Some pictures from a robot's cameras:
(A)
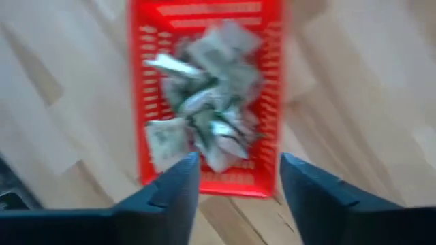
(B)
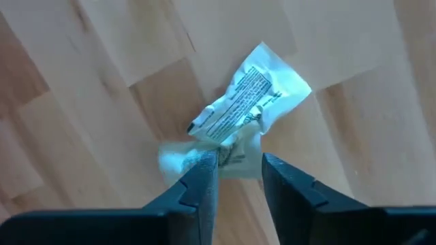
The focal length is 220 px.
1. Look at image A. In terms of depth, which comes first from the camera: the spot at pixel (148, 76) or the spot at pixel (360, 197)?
the spot at pixel (360, 197)
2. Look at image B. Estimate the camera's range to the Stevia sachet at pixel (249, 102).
11.4 centimetres
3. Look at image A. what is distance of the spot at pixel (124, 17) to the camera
22.2 centimetres
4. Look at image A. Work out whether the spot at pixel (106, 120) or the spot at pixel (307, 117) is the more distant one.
the spot at pixel (106, 120)
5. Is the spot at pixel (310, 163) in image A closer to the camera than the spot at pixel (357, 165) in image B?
nope
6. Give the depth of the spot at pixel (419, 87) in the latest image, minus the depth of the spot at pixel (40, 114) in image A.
-15.6 centimetres
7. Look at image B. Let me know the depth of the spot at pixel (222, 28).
10.9 centimetres
